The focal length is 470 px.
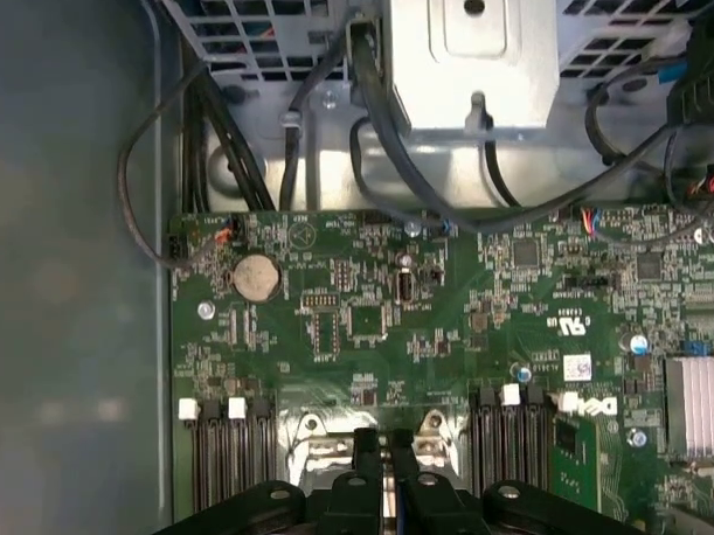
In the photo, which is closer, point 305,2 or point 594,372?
point 305,2

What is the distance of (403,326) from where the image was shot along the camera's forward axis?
0.21 m

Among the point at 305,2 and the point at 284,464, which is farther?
the point at 284,464

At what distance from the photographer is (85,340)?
5.75 inches

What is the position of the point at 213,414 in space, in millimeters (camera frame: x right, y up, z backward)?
(-59, -60, -190)

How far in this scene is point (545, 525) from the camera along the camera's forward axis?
0.10m

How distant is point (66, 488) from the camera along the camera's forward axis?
13.4 cm

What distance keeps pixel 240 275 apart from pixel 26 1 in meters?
0.12

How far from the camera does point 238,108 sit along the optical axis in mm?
230

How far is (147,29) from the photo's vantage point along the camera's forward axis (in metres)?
0.20

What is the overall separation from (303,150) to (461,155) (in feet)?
0.25

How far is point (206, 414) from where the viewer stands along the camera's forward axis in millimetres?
190

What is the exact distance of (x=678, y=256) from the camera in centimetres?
21.4

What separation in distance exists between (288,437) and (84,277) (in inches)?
4.31

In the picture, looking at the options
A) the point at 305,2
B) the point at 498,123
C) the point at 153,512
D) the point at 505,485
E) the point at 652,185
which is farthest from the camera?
the point at 652,185

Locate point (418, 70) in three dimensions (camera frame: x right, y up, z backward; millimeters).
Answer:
(18, 56, -131)

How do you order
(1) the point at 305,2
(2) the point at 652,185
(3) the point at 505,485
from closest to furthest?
1. (3) the point at 505,485
2. (1) the point at 305,2
3. (2) the point at 652,185

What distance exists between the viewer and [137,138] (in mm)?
175

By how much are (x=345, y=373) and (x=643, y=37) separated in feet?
0.61

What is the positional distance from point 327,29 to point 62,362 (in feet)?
0.48

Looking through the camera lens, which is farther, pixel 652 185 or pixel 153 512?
pixel 652 185

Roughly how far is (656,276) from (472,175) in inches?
3.81

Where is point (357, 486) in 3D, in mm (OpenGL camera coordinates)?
(0, -52, -110)
